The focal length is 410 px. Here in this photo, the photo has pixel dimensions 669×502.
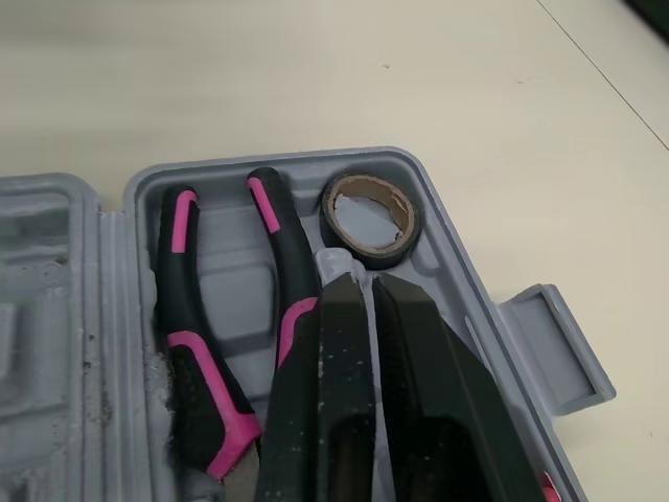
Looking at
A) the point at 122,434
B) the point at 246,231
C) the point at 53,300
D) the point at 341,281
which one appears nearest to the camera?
the point at 341,281

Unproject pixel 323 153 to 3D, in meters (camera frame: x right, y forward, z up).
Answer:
(-0.004, 0.168, 0.043)

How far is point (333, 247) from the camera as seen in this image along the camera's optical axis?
6.30 inches

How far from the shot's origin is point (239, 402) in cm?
11.9

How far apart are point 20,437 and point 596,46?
1.323 feet

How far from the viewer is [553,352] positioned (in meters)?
0.134

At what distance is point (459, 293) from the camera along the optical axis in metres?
0.155

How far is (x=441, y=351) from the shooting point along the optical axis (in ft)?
0.218

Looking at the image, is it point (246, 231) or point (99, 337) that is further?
point (246, 231)

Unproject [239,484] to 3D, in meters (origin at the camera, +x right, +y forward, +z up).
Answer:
(-0.025, 0.112, -0.062)

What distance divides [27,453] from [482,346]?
141 millimetres

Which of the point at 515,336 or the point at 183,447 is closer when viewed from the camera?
the point at 183,447

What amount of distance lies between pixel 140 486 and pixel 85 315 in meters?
0.051

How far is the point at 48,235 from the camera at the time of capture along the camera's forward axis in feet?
0.451

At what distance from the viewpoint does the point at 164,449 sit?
0.362 feet

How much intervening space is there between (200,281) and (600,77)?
30.5 cm

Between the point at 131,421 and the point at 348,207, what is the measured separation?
0.353 feet

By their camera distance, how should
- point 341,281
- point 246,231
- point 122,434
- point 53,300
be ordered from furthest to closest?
1. point 246,231
2. point 53,300
3. point 122,434
4. point 341,281

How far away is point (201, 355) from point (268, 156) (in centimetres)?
8.1

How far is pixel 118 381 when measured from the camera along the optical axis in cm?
11.4

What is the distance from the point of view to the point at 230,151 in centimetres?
18.1

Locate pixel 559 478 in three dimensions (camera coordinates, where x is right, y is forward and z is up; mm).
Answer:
(69, 123, -67)
